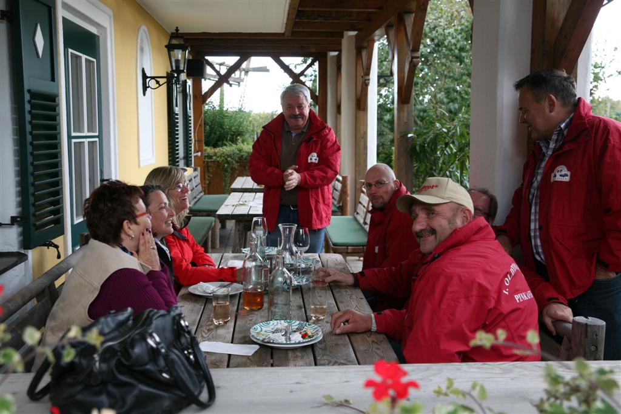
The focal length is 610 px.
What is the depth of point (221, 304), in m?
2.172
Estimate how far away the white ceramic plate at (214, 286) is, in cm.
266.0
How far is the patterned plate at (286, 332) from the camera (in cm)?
200.4
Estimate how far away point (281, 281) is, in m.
2.209
